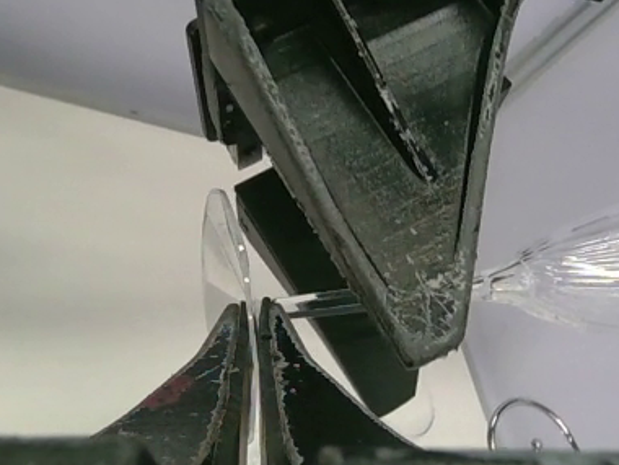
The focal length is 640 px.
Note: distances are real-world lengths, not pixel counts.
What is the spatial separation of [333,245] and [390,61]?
43mm

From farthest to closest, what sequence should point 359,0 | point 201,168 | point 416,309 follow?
1. point 201,168
2. point 359,0
3. point 416,309

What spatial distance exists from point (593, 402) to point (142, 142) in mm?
606

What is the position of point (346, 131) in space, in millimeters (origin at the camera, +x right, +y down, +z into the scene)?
(7, -20, 129)

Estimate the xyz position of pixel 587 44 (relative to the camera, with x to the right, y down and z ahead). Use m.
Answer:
(0.356, -0.241, 0.836)

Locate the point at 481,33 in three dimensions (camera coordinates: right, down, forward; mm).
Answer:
(37, -43, 141)

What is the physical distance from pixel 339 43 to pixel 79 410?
48.2 centimetres

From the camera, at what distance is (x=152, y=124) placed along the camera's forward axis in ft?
2.725

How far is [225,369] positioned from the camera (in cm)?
10.1

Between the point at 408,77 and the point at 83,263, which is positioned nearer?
the point at 408,77

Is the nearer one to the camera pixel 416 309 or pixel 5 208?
pixel 416 309

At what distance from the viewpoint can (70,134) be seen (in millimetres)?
681

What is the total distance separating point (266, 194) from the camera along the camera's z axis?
0.636 ft

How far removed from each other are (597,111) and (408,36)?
0.761 m

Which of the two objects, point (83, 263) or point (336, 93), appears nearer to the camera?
point (336, 93)

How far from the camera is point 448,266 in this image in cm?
12.1

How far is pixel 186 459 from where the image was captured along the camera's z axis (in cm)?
6.6

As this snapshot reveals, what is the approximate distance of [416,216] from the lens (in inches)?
4.89

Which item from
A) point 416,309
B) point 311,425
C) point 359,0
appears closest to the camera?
point 311,425

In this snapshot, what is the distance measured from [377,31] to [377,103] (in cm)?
2.0

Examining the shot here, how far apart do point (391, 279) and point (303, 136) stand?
0.033 meters

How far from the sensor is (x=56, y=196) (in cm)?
62.9

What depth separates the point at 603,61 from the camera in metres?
0.815
